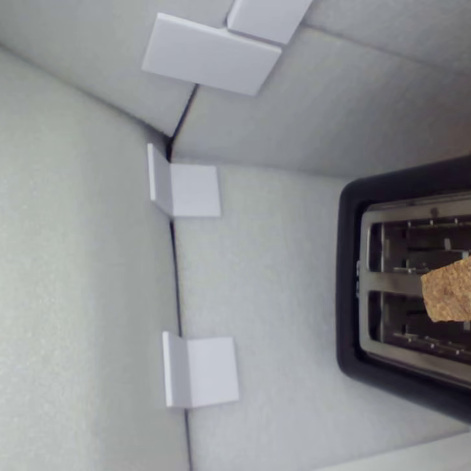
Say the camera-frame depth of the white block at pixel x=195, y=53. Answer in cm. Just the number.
46.3
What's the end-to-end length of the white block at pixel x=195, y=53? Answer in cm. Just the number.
12.0
